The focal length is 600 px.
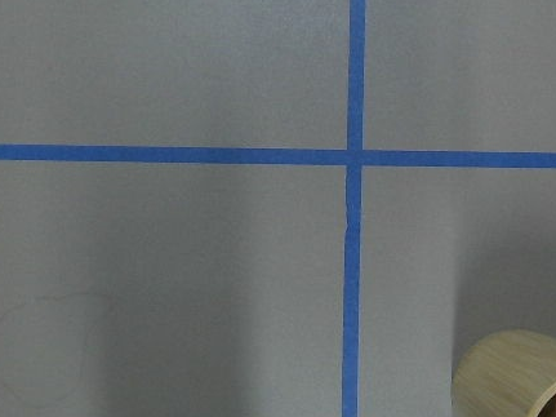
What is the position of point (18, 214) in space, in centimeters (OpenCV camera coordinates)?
(-16.4, 0.4, 38.9)

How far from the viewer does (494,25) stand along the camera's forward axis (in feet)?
1.228

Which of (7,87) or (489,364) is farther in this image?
(7,87)

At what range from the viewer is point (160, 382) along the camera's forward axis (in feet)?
1.228

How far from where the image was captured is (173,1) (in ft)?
1.280

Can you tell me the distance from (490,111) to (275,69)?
0.138m

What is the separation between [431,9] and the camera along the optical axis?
0.378m

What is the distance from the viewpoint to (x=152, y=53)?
0.389 meters

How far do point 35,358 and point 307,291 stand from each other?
0.579 feet

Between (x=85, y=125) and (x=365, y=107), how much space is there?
0.582 feet

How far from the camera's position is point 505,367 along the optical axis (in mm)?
294

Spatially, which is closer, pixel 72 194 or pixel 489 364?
pixel 489 364

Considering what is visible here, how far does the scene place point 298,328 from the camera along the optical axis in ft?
1.215

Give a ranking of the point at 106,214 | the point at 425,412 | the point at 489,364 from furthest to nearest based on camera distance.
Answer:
1. the point at 106,214
2. the point at 425,412
3. the point at 489,364

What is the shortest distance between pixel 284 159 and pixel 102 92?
123mm

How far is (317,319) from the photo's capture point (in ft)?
1.214

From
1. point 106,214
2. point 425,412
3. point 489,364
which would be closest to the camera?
point 489,364

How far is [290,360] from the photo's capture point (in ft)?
1.212

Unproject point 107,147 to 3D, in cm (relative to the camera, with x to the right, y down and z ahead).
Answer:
(-10.7, -3.8, 38.7)

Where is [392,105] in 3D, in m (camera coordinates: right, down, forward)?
(0.072, -0.065, 0.376)

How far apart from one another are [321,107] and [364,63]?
39 millimetres

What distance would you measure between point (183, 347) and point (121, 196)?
0.103 m

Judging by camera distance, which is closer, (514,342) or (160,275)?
(514,342)
